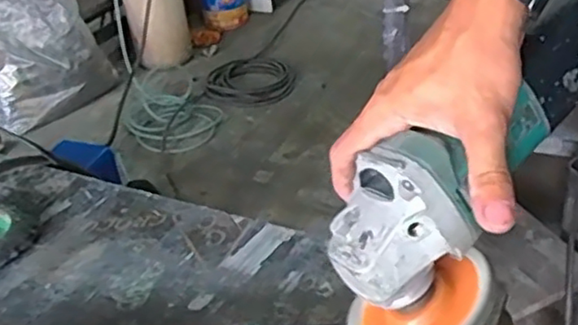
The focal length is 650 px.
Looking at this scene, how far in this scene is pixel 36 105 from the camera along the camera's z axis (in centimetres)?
226.0

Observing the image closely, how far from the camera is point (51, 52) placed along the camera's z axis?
2252 millimetres

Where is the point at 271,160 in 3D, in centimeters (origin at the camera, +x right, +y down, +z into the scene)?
(-5.1, -0.8, 195.2)

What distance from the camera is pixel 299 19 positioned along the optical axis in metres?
2.916

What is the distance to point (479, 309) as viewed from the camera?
0.366 m

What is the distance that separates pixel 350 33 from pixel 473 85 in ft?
7.567

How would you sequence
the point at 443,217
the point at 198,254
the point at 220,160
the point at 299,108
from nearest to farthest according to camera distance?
1. the point at 443,217
2. the point at 198,254
3. the point at 220,160
4. the point at 299,108

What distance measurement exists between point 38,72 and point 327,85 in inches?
38.83

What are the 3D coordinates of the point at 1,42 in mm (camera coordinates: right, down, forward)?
(-922, -386, 2158)

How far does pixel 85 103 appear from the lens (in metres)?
2.375

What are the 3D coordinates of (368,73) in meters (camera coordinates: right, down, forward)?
(0.301, -0.336, 2.440)

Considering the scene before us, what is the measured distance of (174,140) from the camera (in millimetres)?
2106

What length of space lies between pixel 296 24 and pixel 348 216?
257.2 cm

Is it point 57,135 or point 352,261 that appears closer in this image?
point 352,261

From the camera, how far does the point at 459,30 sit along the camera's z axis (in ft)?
1.164

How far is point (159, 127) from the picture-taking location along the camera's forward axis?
2161 mm

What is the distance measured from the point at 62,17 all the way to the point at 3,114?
0.378m

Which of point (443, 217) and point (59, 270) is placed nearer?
point (443, 217)

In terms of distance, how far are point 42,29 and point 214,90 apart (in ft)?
1.953

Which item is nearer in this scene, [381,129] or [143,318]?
[381,129]

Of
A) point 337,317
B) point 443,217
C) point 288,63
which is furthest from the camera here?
point 288,63

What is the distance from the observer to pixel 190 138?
2.107 metres

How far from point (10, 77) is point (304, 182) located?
108.9cm
